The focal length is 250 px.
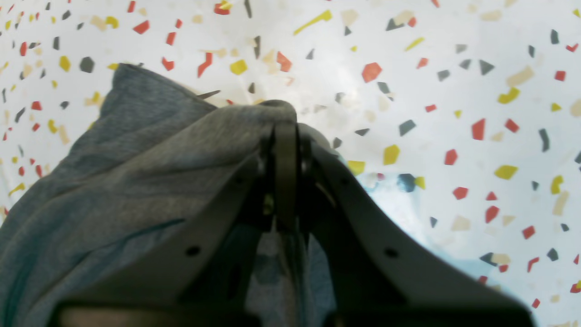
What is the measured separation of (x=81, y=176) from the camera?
17.6 cm

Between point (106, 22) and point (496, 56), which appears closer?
point (496, 56)

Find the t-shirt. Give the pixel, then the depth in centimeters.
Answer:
[149, 172], 16.2 centimeters

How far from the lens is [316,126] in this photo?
0.18 meters

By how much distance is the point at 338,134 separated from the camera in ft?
0.59

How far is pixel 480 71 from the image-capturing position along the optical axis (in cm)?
16.3

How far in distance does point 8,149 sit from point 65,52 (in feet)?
0.35

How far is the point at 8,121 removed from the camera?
8.73 inches

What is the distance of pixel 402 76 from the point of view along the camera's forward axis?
170 millimetres

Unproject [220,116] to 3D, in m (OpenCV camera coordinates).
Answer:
(-0.043, -0.029, 0.152)

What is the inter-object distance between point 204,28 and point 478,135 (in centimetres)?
21.0

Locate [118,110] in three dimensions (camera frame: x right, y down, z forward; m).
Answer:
(-0.126, -0.039, 0.180)

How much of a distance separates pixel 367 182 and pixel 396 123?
4.6cm

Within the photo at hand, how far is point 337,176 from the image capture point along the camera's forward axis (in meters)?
0.09

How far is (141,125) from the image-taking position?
0.579 ft

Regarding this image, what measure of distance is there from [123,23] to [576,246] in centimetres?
36.8

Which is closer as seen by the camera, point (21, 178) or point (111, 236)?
point (111, 236)
